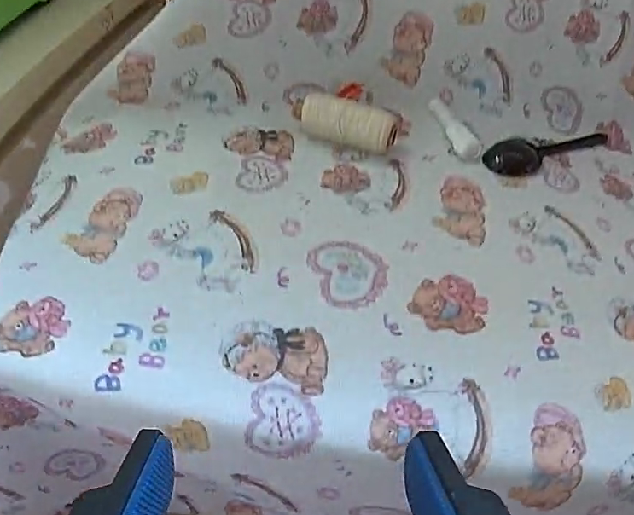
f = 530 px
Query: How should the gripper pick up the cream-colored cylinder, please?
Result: It should close its jaws gently across the narrow width of the cylinder, near the middle, so that it doesn't roll away.
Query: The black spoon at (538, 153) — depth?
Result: 28.1 centimeters
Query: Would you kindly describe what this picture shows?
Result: A cream spool-like cylinder, a small white object and a black spoon lie on a pale cloth printed with baby bears, hearts and rocking horses, with two blue gripper fingers at the bottom edge.
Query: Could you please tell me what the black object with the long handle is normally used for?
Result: It looks like a spoon, which is normally used for scooping, stirring or eating food.
